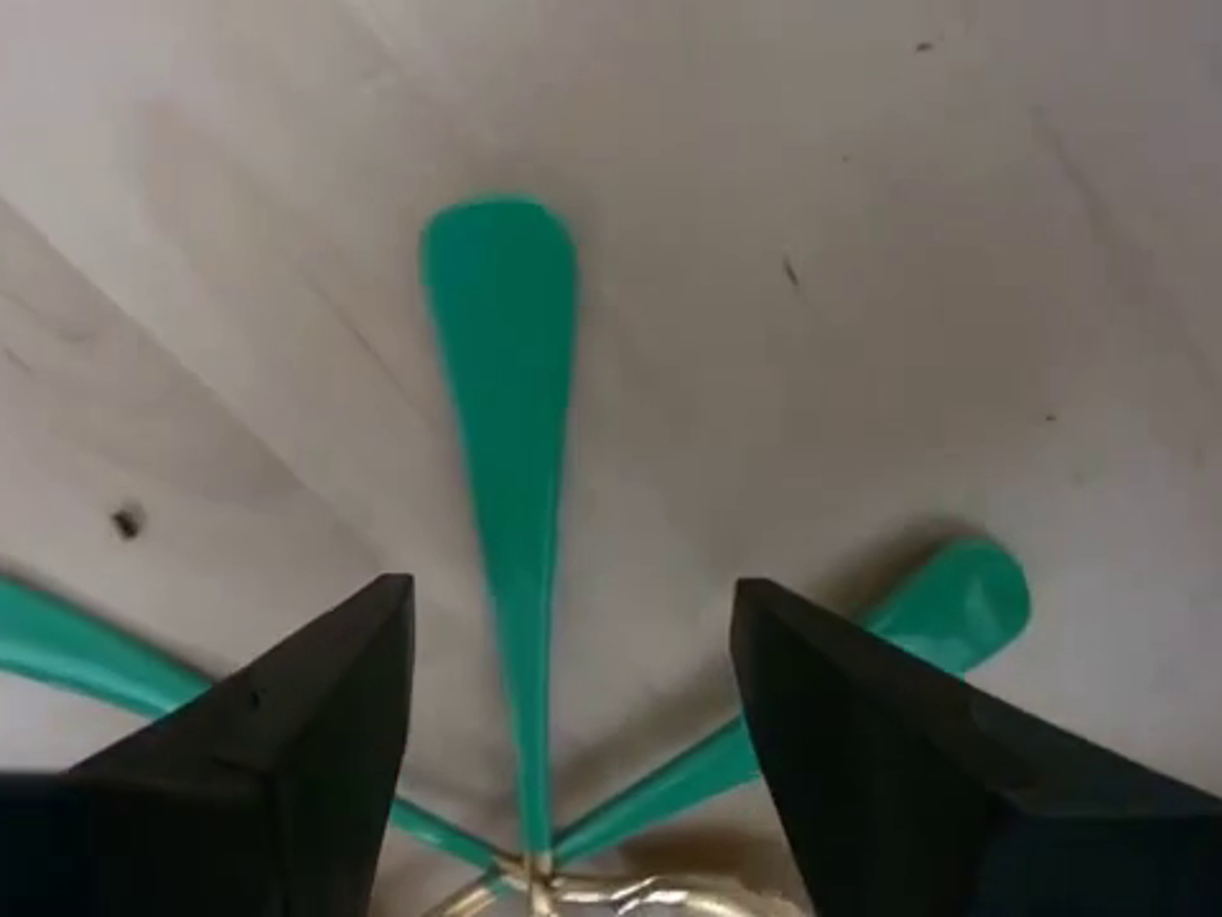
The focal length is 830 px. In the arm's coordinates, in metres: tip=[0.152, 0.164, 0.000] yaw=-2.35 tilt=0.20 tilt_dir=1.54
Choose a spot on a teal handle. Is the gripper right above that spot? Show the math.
Teal handle: pixel (14, 627)
Spot straight below the gripper: (584, 560)
Gap right in the picture ≈ -0.092 m
Gap up in the picture ≈ -0.021 m
Picture right, in the arm's axes = (cos(yaw), sin(yaw)) = (cos(-2.35), sin(-2.35)) = (-0.703, -0.711)
Picture up, in the arm's axes = (-sin(yaw), cos(yaw)) = (0.711, -0.703)
Move = gap right × picture right + gap up × picture up = -0.092 × (-0.703, -0.711) + (-0.021) × (0.711, -0.703) = (0.050, 0.080) m
Goal = tip + move = (0.152, 0.164) + (0.050, 0.080) = (0.202, 0.244) m
Length of the move = √(0.050² + 0.080²) = 0.094 m
Lined up (within 0.02 m)? 0.094 ≥ 0.02, so no
